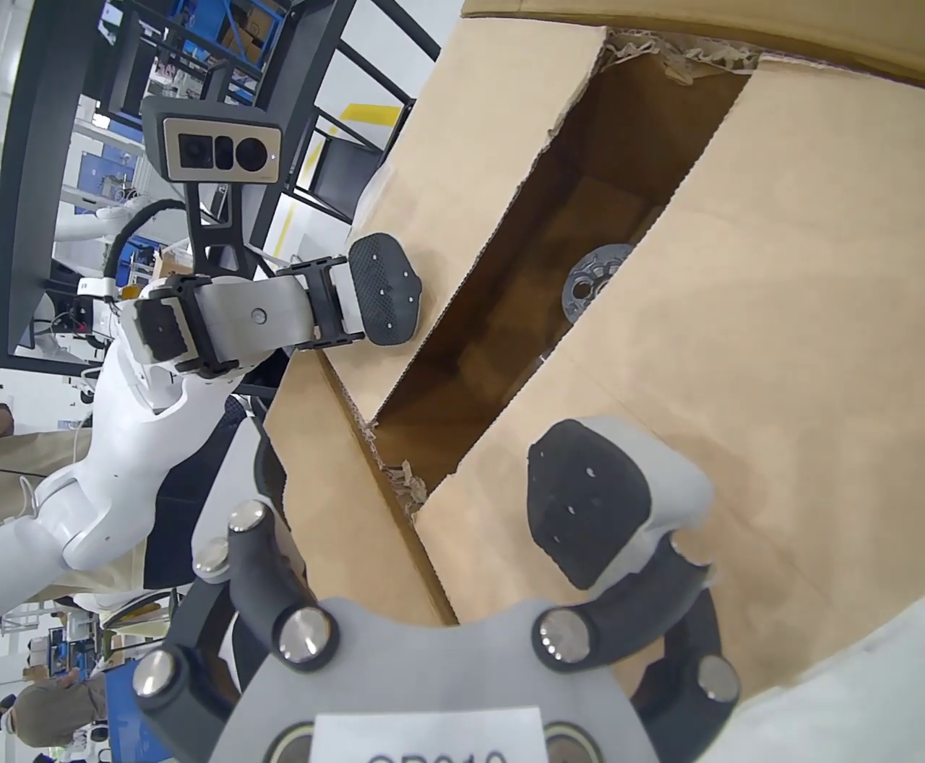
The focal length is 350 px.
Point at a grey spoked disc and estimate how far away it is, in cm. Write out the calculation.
Position in the image: (589, 282)
Edges: (562, 309), (615, 243)
Size in the image = √((615 - 562)² + (309 - 243)²) = 85 px
Actual size ≈ 5.4 cm
Distance = focal length × actual size / size in the image = 350 × 5.4 / 85 = 22.2 cm
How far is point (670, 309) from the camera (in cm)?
10.7
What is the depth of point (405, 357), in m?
0.201
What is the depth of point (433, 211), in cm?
19.1
